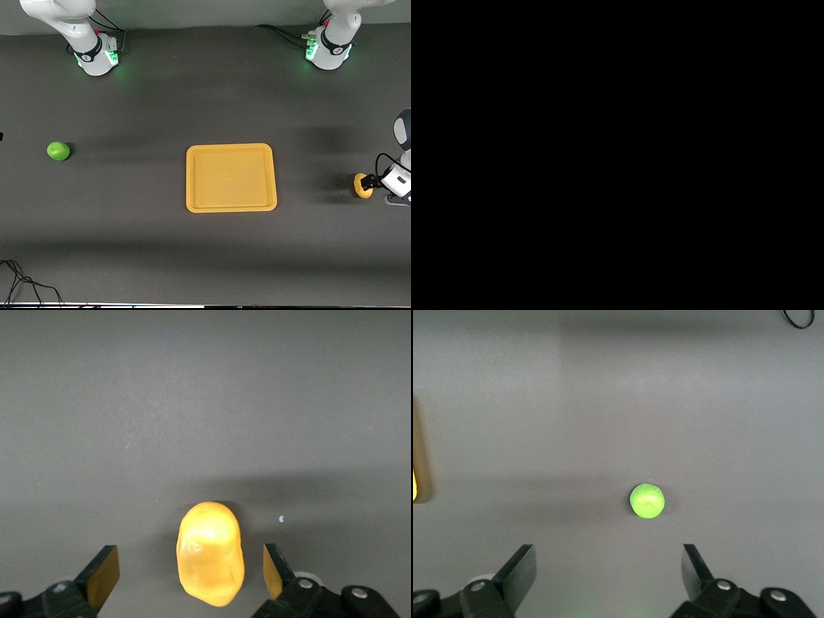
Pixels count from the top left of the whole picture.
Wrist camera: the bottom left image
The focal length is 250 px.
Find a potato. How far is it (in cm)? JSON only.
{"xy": [210, 554], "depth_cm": 20.2}
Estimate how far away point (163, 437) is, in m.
0.242
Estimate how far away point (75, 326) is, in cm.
23.9
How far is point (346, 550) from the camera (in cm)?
24.0
